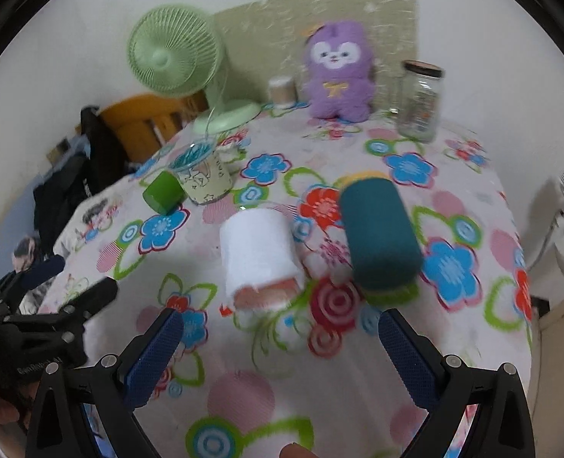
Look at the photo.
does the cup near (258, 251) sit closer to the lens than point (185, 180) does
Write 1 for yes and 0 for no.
1
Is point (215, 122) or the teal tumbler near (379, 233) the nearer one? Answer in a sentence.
Of point (215, 122) and the teal tumbler near (379, 233), the one in front from the camera's view is the teal tumbler near (379, 233).
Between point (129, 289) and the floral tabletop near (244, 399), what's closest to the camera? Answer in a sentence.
Between the floral tabletop near (244, 399) and point (129, 289), the nearer to the camera turns out to be the floral tabletop near (244, 399).
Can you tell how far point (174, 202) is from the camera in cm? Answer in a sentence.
From the lens, point (174, 202) is about 31.7 centimeters away.
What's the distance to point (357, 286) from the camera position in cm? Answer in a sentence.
The camera sees point (357, 286) at a depth of 20.4 centimeters.
